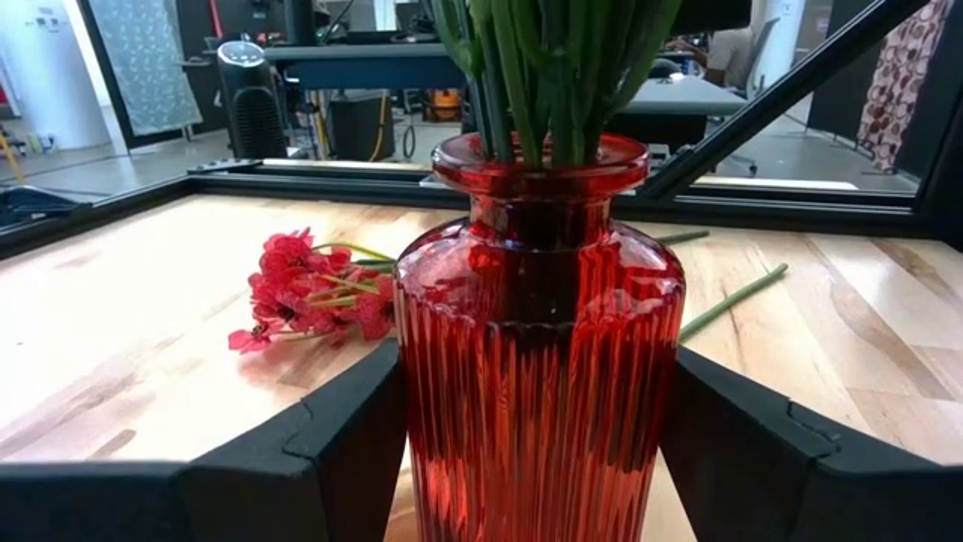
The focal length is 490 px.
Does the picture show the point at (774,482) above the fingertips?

No

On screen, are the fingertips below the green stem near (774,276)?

Yes

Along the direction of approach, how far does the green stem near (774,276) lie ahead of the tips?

21.2 centimeters

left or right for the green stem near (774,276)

Right

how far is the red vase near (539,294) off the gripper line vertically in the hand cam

Up: 2.7 centimeters

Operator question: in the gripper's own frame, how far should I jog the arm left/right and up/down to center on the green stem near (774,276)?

Right: 18.4 centimeters / down: 5.7 centimeters

